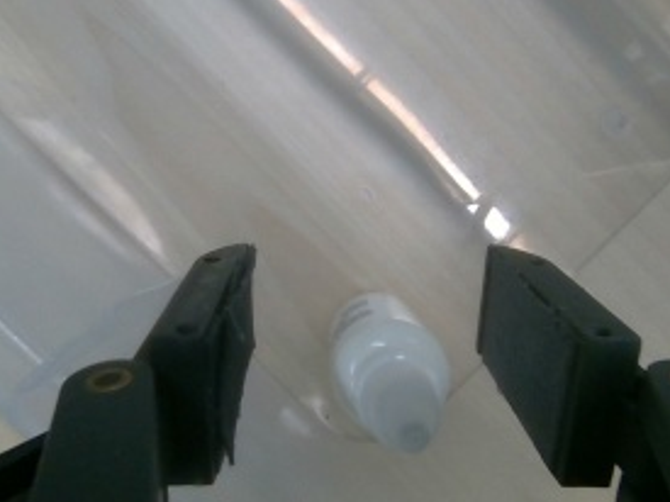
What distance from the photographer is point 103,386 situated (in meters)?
0.07

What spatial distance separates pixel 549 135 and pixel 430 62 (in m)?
0.05

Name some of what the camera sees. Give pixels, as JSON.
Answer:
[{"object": "bottle", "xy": [388, 369]}]

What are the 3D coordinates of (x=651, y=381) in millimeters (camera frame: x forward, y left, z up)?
(69, -41, -17)

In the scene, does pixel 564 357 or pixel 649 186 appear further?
pixel 649 186

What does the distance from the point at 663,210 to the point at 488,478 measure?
0.12 metres

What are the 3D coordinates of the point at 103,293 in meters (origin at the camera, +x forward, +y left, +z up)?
(0.186, 0.082, -0.015)

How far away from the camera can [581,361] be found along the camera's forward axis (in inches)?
2.88

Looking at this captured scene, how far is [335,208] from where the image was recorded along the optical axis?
7.36 inches

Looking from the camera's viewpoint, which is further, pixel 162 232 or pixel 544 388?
pixel 162 232

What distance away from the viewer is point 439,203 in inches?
7.41

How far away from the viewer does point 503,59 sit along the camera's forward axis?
0.18 meters

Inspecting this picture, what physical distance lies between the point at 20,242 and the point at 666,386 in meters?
0.19

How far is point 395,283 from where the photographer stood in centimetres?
19.0

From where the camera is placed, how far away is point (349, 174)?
0.19m

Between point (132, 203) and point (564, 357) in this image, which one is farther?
point (132, 203)

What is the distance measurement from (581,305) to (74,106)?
172mm

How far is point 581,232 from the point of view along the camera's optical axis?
19.1cm
